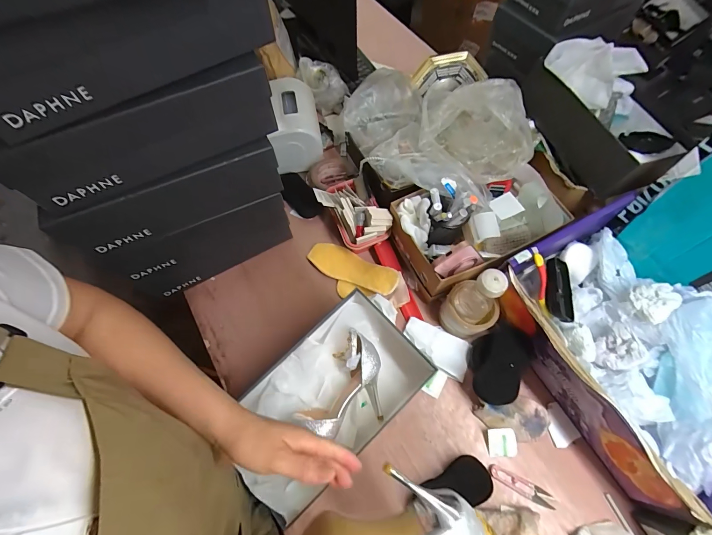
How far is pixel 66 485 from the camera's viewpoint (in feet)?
0.651

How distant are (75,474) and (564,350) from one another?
1.802 ft

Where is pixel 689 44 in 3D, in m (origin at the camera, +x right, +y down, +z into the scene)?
(1.943, -1.298, 1.872)

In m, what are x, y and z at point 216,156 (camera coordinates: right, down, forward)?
(-0.187, -0.148, 0.431)

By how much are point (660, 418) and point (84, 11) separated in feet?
2.581

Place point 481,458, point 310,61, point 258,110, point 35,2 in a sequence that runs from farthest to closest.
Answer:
point 310,61 > point 481,458 > point 258,110 > point 35,2

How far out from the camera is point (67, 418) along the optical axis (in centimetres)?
21.1

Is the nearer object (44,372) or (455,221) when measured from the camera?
(44,372)

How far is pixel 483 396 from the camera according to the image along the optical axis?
0.542m

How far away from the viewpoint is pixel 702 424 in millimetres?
442

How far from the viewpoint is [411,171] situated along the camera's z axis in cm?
60.2

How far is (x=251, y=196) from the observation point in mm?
512

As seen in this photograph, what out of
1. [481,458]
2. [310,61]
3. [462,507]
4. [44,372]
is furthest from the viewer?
[310,61]

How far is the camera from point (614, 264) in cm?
56.1

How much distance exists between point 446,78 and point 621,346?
617 millimetres

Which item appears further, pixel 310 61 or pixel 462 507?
pixel 310 61

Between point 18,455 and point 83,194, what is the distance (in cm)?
30.5

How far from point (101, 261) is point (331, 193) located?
42.3cm

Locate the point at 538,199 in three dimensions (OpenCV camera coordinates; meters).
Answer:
(0.360, -0.133, 0.632)

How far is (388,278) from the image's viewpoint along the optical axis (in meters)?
0.622

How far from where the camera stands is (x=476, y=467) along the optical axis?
0.517 m

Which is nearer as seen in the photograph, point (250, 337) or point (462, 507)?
point (462, 507)

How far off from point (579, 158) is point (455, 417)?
0.570 metres
